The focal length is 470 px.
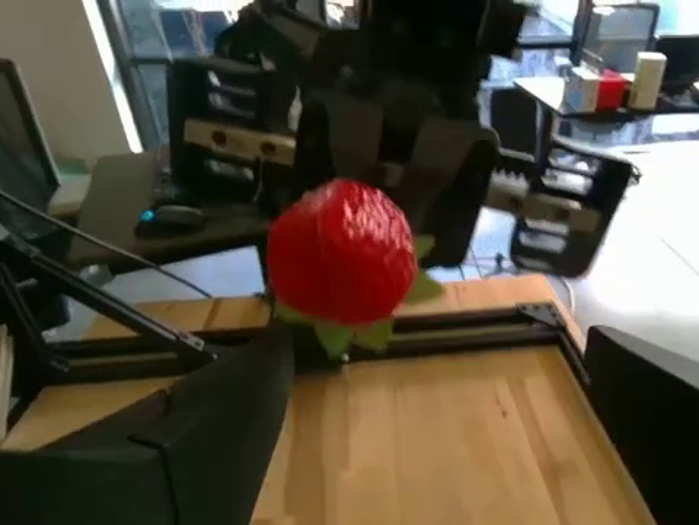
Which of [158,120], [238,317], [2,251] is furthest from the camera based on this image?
[158,120]

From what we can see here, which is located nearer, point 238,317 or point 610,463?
point 610,463

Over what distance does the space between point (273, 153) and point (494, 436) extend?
18.42 inches

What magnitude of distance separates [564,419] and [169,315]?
0.620 meters

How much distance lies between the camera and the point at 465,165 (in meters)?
0.168

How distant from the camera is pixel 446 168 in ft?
0.534

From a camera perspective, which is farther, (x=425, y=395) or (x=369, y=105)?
(x=425, y=395)

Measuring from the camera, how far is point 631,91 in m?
1.951

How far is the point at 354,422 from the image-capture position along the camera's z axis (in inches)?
22.93

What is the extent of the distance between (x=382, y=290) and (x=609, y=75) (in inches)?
93.21

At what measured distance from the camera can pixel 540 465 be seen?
499 mm

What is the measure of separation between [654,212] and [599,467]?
297.6cm

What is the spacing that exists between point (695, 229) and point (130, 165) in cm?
298.0

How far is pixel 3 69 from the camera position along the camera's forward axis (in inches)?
59.60

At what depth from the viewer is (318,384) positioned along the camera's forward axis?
2.118 ft

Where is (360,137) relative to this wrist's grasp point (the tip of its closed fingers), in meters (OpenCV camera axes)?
(-0.019, -0.063, 0.060)

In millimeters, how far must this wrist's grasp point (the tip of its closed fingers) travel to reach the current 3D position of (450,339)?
593

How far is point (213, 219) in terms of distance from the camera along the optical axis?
950 mm

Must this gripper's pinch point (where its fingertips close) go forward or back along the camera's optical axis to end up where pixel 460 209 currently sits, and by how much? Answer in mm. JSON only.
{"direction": "forward", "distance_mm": 68}

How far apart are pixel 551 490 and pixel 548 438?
6.8 cm

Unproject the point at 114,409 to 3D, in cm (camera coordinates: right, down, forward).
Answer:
(-30.1, 18.9, 64.3)

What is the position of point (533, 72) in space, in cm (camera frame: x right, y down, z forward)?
(135.2, -139.7, 331.2)

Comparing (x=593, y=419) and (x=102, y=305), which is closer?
(x=593, y=419)

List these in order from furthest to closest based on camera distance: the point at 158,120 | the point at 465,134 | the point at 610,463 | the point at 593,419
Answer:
the point at 158,120 > the point at 593,419 > the point at 610,463 > the point at 465,134

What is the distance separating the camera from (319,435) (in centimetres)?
57.1

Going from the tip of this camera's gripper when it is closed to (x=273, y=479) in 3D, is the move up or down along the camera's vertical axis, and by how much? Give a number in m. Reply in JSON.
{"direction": "down", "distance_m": 0.218}

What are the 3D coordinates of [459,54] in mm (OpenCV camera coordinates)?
(44, -84, 185)
